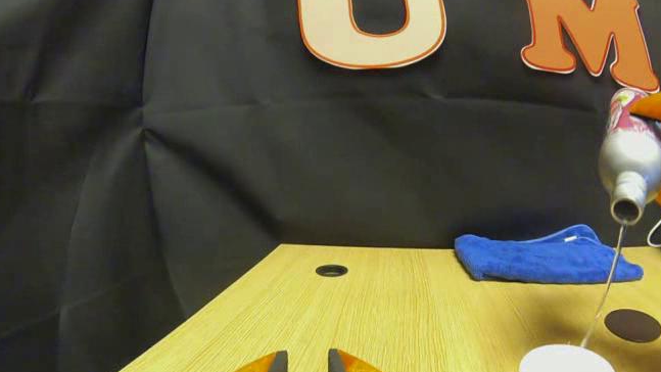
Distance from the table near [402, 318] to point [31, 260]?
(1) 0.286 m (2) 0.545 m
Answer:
(2) 0.545 m
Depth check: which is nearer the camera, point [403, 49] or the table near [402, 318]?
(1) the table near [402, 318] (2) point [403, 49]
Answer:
(1) the table near [402, 318]
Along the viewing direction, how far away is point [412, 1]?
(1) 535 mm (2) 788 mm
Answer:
(1) 535 mm
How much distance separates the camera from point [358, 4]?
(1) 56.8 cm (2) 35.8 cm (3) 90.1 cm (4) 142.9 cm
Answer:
(1) 56.8 cm
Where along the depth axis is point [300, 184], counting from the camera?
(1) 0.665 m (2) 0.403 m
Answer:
(1) 0.665 m
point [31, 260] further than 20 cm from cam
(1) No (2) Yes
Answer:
(2) Yes
